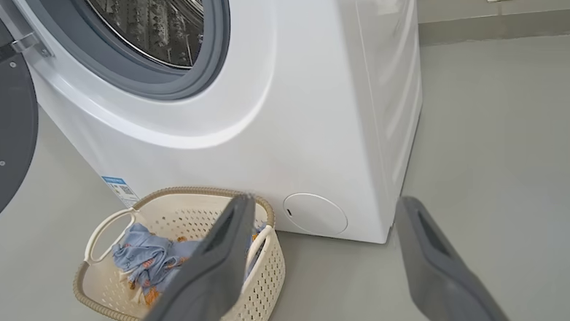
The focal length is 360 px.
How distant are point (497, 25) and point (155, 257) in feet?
3.200

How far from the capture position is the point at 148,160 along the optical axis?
2.081ft

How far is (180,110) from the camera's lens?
1.768 feet

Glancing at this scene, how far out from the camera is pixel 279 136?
1.536 feet

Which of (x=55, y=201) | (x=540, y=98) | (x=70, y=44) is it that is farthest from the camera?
(x=55, y=201)

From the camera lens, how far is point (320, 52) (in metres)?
0.360

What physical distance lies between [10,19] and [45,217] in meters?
0.591

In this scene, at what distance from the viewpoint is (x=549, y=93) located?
2.350ft

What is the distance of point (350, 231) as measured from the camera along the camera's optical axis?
21.73 inches

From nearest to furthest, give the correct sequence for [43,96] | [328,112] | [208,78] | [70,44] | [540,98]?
[328,112], [208,78], [70,44], [43,96], [540,98]

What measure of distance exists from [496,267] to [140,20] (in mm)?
647

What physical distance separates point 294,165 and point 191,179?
0.703 ft

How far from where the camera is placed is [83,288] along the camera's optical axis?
532mm

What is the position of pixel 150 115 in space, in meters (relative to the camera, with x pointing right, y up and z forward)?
(-0.206, 0.070, 0.573)

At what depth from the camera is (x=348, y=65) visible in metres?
0.359

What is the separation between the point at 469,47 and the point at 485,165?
1.554ft

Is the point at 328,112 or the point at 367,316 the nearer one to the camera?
the point at 328,112

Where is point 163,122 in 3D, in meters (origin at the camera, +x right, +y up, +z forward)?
(-0.185, 0.059, 0.570)

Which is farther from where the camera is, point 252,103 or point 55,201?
point 55,201

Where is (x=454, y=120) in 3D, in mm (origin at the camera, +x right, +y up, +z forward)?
(361, 85, 744)

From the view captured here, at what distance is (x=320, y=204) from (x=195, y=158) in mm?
206

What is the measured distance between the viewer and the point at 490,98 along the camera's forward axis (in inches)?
29.98

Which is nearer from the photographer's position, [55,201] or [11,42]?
[11,42]
